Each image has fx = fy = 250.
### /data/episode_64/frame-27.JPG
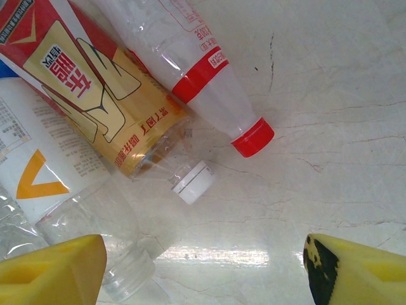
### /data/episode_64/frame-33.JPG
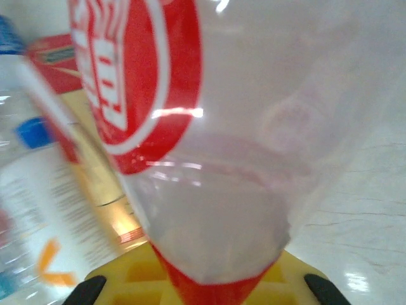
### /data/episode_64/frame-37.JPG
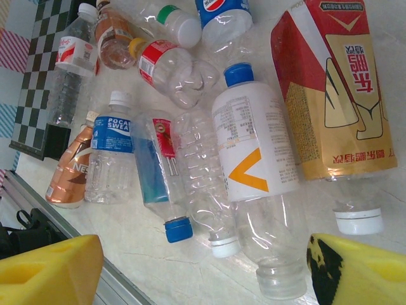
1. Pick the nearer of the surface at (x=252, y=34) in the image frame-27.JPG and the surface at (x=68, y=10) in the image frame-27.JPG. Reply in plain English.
the surface at (x=68, y=10) in the image frame-27.JPG
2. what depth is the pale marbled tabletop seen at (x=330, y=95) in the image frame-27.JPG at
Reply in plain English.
It's about 0.192 m away.
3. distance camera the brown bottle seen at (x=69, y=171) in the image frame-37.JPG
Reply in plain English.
I'd estimate 0.394 m.
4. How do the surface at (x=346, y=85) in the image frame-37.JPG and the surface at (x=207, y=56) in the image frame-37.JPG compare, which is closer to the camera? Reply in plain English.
The nearer one is the surface at (x=346, y=85) in the image frame-37.JPG.
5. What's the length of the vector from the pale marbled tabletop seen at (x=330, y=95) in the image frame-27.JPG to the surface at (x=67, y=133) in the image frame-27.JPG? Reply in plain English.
They're about 0.204 m apart.
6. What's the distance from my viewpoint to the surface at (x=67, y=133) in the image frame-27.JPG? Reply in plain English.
It's roughly 0.189 m from the lens.
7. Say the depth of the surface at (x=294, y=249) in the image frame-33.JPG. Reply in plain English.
Around 0.174 m.
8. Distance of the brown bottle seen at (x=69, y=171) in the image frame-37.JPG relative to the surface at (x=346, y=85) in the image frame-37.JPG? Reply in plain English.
Approximately 0.387 m.
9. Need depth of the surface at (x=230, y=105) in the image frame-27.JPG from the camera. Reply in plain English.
The camera is 0.175 m from the surface at (x=230, y=105) in the image frame-27.JPG.
